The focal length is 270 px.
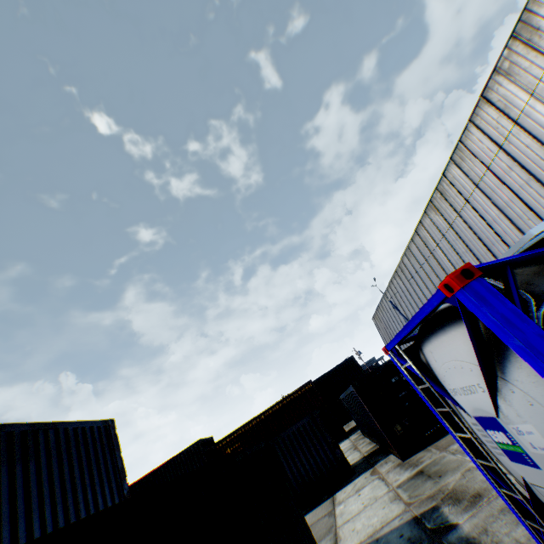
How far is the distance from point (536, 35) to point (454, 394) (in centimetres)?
1744

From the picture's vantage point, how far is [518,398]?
7.75 feet

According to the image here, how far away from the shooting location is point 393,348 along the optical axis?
4391 mm

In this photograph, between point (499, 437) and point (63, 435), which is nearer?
point (499, 437)

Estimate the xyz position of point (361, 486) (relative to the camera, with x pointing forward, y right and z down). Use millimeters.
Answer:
(10188, 3359, 8039)

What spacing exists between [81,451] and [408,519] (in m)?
8.31

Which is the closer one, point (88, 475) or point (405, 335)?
point (405, 335)

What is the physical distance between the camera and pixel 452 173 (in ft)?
64.0

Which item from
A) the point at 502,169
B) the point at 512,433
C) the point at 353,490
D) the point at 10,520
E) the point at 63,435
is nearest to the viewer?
the point at 512,433

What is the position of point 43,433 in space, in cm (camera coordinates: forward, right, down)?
(662, -556, 394)

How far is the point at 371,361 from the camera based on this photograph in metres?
71.8

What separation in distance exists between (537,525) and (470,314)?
9.90 ft

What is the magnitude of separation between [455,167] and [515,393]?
21533 mm

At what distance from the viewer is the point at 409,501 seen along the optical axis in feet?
22.7

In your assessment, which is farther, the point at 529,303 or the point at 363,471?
the point at 363,471

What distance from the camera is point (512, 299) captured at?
6.88 feet

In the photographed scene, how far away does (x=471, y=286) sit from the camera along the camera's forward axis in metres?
2.14

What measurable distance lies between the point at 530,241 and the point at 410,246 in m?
28.5

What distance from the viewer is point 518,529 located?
13.4 feet

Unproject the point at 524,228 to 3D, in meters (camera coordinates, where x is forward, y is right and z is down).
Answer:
(15.66, 14.51, -2.52)

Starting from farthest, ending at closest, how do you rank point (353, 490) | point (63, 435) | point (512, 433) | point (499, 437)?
point (353, 490)
point (63, 435)
point (499, 437)
point (512, 433)

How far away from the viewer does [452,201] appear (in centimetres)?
2045

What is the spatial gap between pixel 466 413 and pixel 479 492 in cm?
400
